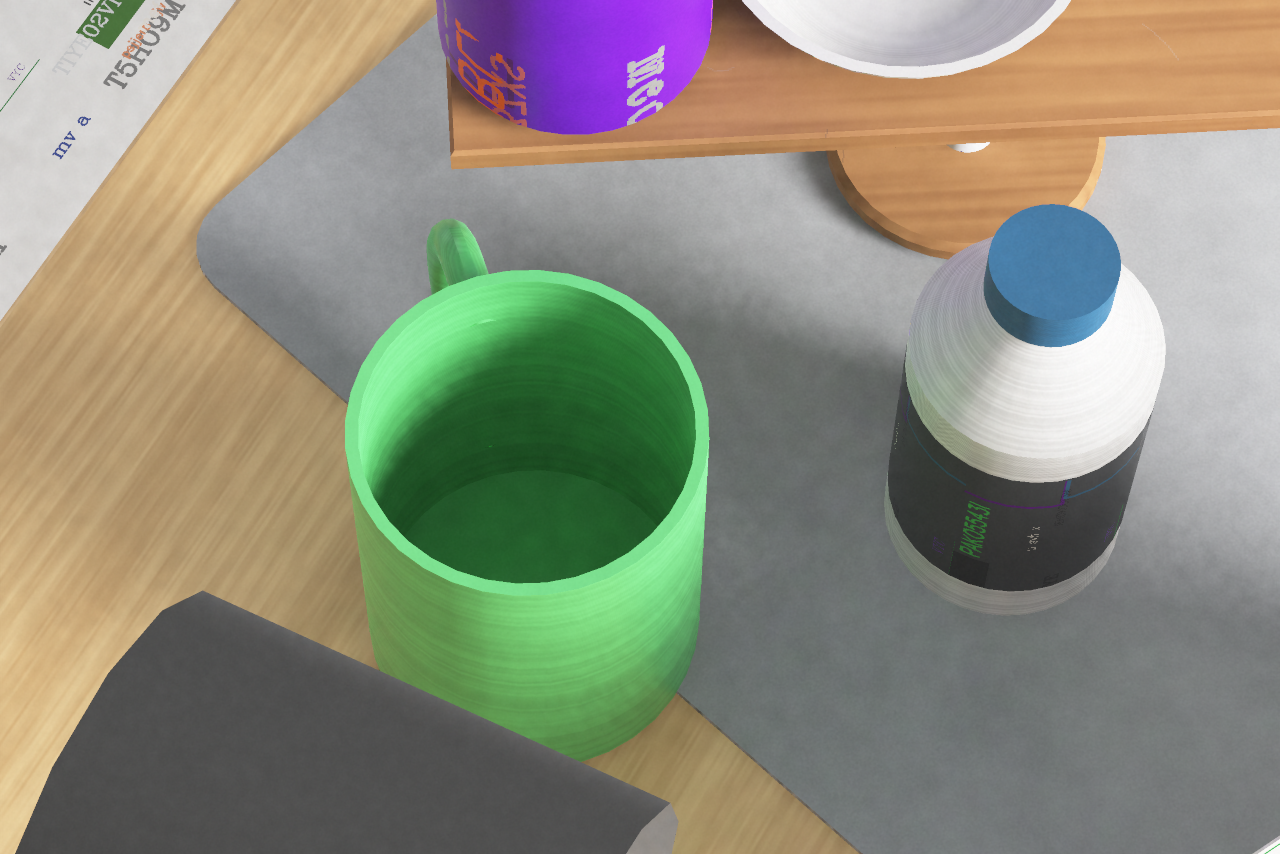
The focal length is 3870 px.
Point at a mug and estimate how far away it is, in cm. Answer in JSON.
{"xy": [531, 488], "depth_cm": 98.5}
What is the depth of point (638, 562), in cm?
86.7
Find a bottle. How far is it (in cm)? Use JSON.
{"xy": [1022, 414], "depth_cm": 89.0}
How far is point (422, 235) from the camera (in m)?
1.02
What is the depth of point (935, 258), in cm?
102.1
